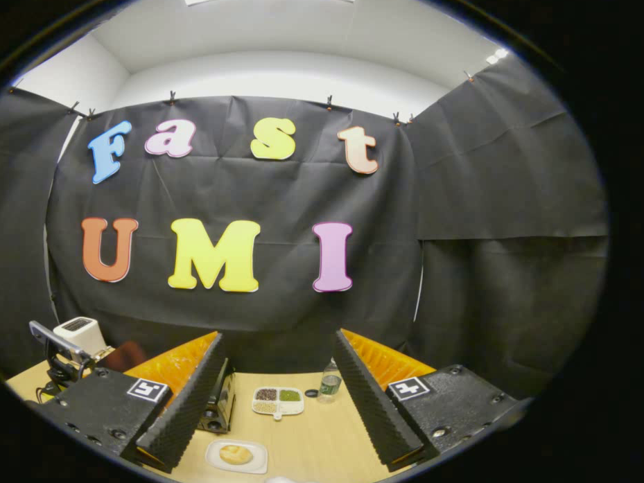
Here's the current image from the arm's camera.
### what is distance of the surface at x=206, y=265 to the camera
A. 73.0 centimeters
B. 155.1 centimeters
A

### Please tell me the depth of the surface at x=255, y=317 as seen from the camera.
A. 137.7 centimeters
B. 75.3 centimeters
B

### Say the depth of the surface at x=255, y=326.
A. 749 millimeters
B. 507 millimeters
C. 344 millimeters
A

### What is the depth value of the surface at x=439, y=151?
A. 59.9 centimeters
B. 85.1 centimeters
B

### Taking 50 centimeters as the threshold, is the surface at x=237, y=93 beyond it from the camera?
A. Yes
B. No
A

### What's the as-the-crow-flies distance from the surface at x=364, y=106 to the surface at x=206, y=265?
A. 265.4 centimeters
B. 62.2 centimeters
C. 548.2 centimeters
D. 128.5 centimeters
D

